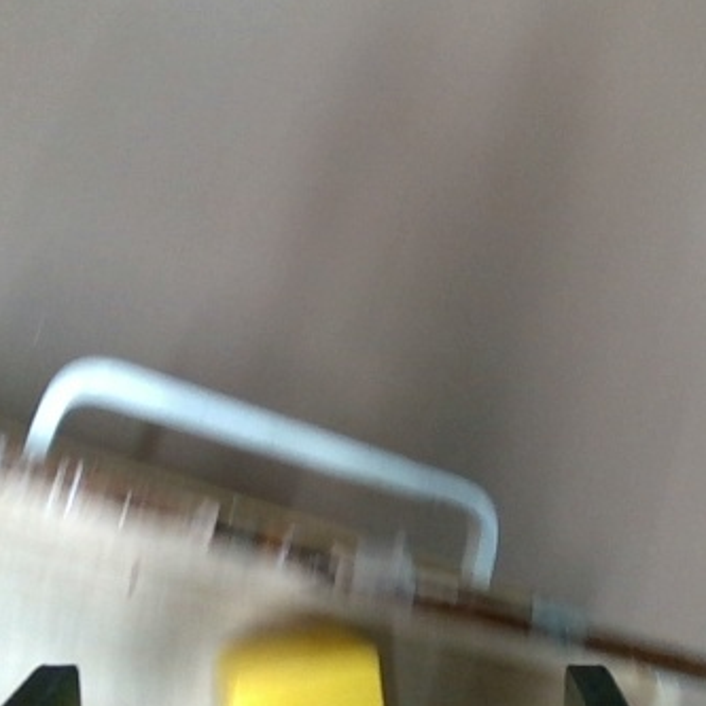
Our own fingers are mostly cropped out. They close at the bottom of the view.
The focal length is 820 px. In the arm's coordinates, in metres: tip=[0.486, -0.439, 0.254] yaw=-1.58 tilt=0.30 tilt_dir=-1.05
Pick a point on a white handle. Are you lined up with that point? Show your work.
White handle: pixel (130, 389)
Going straight down, the gripper lands at: (246, 568)
Error right in the image ~ -0.046 m
Error up in the image ~ 0.074 m
Image right, in the arm's axes = (cos(yaw), sin(yaw)) = (cos(-1.58), sin(-1.58)) = (-0.009, -1.000)
Image up, in the arm's axes = (-sin(yaw), cos(yaw)) = (1.000, -0.009)
Move = error right * image right + error up * image up = -0.046 * (-0.009, -1.000) + 0.074 * (1.000, -0.009) = (0.074, 0.045) m
New position = tip + move = (0.486, -0.439) + (0.074, 0.045) = (0.560, -0.394) m
Distance to move = sqrt(0.074**2 + 0.045**2) = 0.087 m
Lined up (within 0.02 m)? 0.087 >= 0.02, so no
